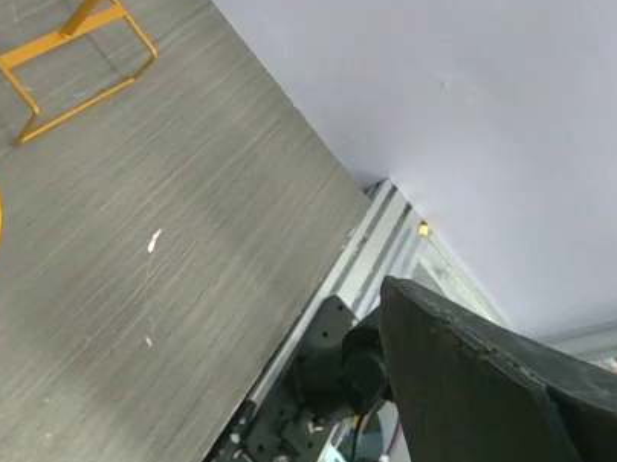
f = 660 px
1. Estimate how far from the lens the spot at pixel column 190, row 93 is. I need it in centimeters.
Around 65.2 centimeters.
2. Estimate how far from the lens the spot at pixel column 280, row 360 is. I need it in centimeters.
Around 61.2 centimeters.
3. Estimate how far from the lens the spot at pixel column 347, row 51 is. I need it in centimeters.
Around 75.2 centimeters.
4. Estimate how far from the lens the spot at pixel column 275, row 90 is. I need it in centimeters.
Around 75.2 centimeters.
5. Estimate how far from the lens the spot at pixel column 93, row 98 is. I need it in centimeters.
Around 56.3 centimeters.
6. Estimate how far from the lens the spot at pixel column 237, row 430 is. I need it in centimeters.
Around 55.1 centimeters.
